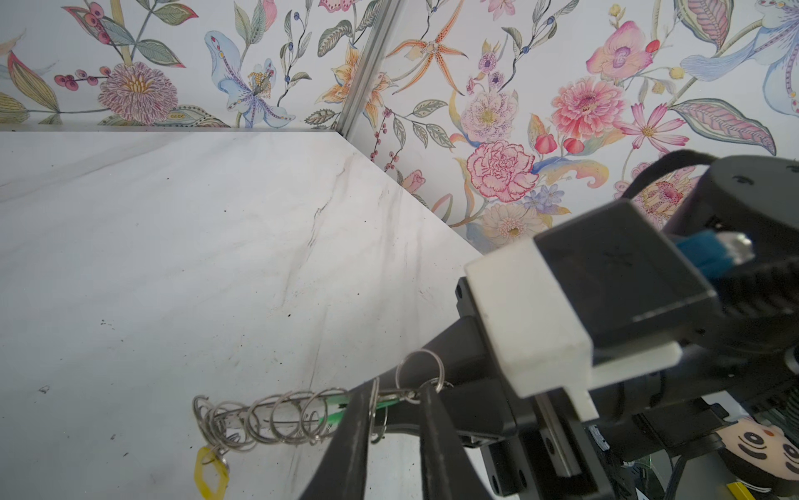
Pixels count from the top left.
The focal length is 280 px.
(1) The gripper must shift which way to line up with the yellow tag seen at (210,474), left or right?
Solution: Left
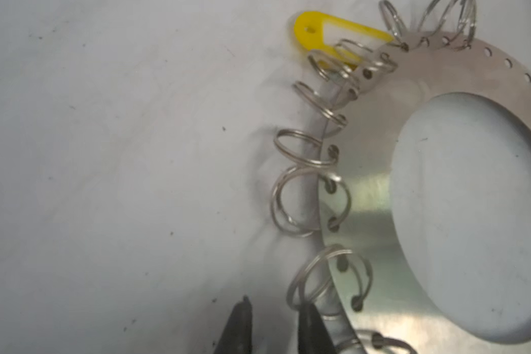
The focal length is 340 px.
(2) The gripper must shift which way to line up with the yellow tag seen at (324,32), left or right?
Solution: Right
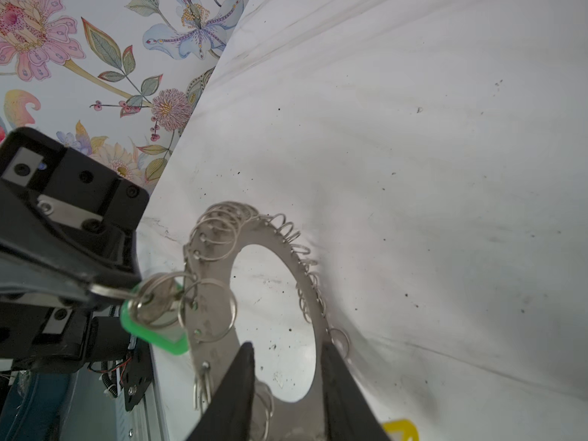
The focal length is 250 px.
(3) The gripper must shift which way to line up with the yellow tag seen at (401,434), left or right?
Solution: Right
